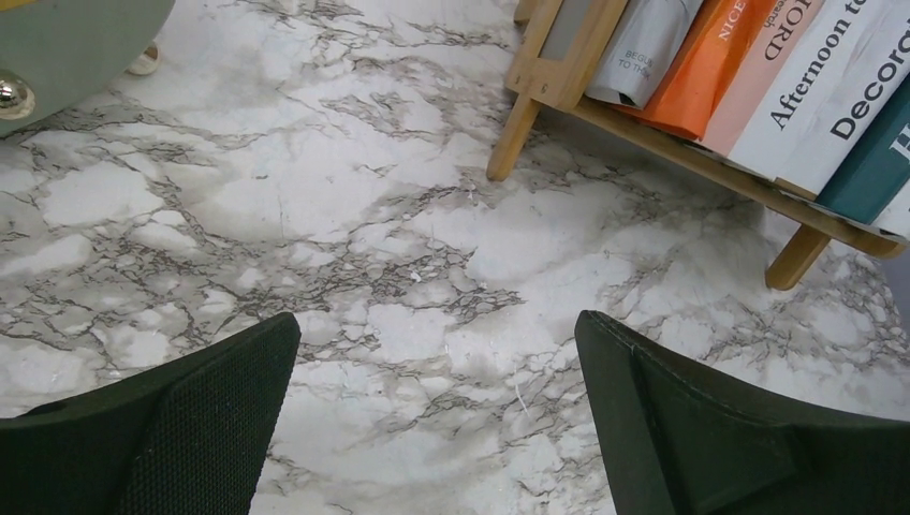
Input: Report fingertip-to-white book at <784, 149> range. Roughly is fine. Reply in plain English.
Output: Distance is 295 mm.
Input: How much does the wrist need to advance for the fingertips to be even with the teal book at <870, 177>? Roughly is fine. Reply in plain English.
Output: 162 mm in the pointing direction.
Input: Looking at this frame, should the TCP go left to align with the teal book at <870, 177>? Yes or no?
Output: No.
